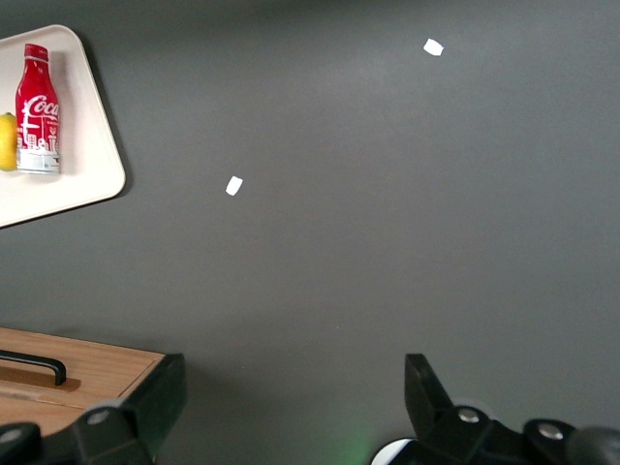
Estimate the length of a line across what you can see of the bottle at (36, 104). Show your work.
True span: about 18.8 cm
Edges: (36, 44), (38, 172)
Apparent span = sqrt((38 - 36)^2 + (172 - 44)^2) = 128 px
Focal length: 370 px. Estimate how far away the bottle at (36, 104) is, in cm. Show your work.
Depth = focal length * true span / apparent span = 370 * 18.8 / 128 = 54.3 cm
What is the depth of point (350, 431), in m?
0.646
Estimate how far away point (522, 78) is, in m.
0.569
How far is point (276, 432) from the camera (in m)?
0.648
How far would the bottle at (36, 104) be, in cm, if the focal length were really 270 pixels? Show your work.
Depth = focal length * true span / apparent span = 270 * 18.8 / 128 = 39.7 cm
